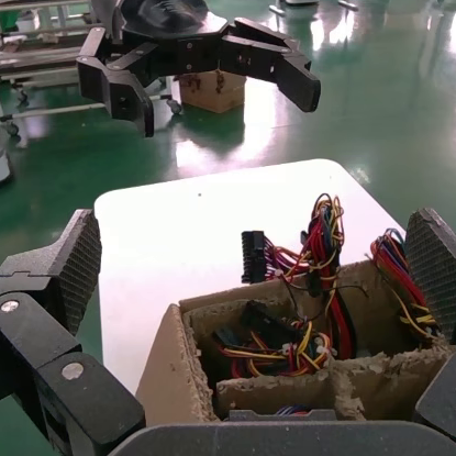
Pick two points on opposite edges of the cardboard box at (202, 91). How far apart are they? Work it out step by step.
Physical size ≈ 44.8 cm
Opposite edges: (180, 91), (244, 91)
Size in the image = 244 − 180 = 64 px
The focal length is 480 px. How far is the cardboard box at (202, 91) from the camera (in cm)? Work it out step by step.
Depth = focal length × physical size ÷ size in the image = 480 × 44.8 ÷ 64 = 336.0 cm
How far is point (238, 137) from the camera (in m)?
2.906
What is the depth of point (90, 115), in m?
3.263
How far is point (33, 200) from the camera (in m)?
2.429
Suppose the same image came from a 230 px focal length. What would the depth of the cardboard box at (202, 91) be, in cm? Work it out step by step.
Depth = focal length × physical size ÷ size in the image = 230 × 44.8 ÷ 64 = 161.0 cm
